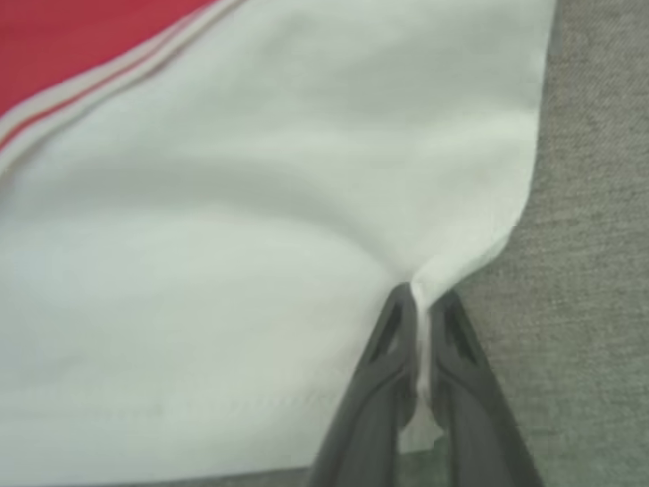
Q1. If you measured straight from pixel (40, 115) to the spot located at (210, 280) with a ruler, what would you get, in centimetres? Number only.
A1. 5.2

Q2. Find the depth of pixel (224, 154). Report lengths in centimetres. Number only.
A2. 9.7

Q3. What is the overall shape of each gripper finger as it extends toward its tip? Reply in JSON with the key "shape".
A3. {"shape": "tapered"}

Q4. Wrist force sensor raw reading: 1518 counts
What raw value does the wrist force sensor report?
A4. 1518 counts

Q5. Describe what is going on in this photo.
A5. A gripper with two dark fingers is pinching the edge of a white cloth, bunching it into a fold. The cloth has a red section with white and red trim at the upper left, and it lies on a grey woven surface.

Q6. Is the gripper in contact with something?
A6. Yes, its two fingers are pinching a piece of fabric.

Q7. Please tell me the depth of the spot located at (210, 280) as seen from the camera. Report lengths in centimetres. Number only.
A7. 9.6

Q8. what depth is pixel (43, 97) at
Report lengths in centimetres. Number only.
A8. 10.8

